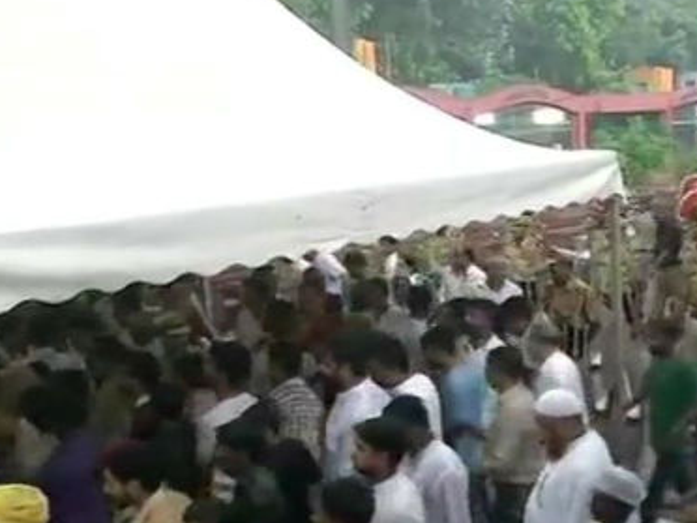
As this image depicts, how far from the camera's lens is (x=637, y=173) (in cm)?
1459

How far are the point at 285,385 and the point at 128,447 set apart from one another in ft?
4.35

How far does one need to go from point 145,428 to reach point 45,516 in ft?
4.99

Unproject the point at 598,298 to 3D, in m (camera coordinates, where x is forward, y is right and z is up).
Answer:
(10.35, 1.70, -0.25)

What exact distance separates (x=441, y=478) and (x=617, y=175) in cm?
308

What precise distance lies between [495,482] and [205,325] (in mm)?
2899

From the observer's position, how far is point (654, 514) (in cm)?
612

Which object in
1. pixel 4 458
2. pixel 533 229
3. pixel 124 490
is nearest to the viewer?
pixel 124 490

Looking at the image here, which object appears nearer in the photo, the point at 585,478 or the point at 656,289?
the point at 585,478

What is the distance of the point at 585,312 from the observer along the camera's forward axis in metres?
10.1

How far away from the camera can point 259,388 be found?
6.92 metres

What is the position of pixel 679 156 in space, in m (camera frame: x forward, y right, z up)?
(15.51, 3.36, 1.07)

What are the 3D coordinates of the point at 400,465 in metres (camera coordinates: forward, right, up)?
(5.23, 0.18, -0.70)

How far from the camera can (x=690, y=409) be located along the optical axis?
7227 mm

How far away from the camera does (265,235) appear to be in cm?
613

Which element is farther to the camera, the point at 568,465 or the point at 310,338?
the point at 310,338

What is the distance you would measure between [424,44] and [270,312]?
10137mm

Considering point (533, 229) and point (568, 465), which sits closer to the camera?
point (568, 465)

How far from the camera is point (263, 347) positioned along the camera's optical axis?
302 inches

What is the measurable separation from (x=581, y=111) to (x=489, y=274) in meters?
6.52

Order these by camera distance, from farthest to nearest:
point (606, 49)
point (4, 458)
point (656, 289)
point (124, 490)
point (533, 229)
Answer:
point (606, 49)
point (533, 229)
point (656, 289)
point (4, 458)
point (124, 490)

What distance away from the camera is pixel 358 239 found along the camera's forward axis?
6.50 metres

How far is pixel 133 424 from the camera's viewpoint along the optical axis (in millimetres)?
5946
